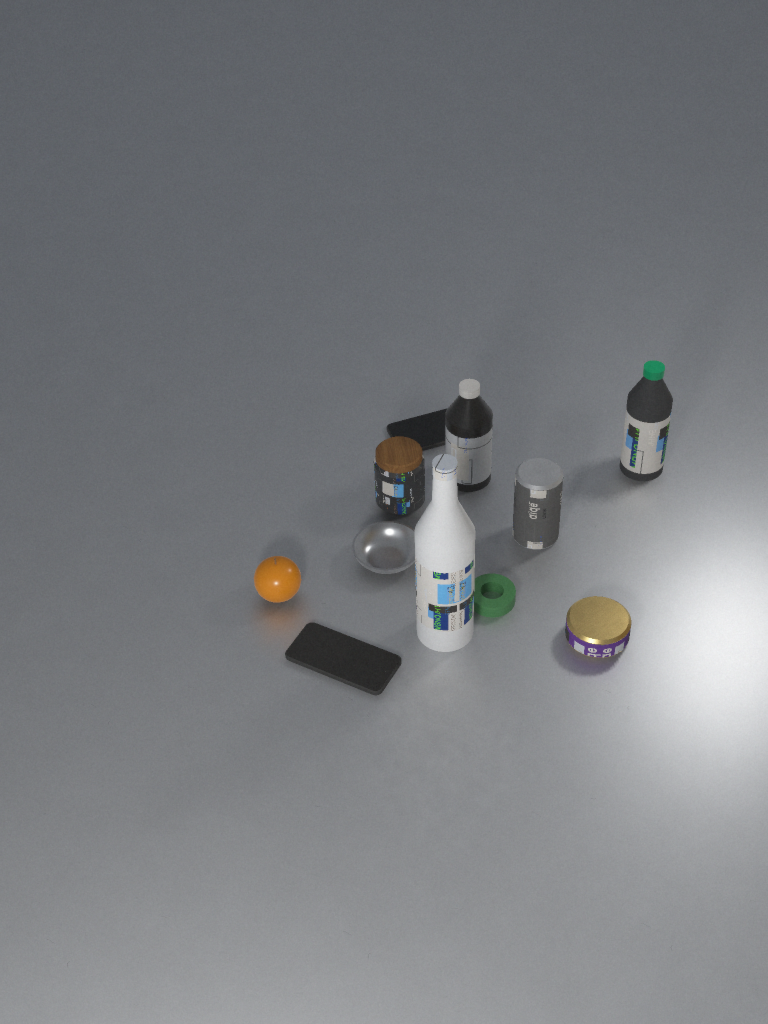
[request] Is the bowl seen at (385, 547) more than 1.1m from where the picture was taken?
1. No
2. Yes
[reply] 2. Yes
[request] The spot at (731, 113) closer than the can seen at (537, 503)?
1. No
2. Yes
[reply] 1. No
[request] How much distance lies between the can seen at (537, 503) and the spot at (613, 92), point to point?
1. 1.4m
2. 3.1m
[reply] 1. 1.4m
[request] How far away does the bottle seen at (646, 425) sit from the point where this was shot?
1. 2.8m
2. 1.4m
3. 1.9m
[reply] 3. 1.9m
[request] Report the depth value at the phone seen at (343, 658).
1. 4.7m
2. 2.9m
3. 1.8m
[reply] 3. 1.8m
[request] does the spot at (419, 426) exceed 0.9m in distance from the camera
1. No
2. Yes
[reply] 2. Yes
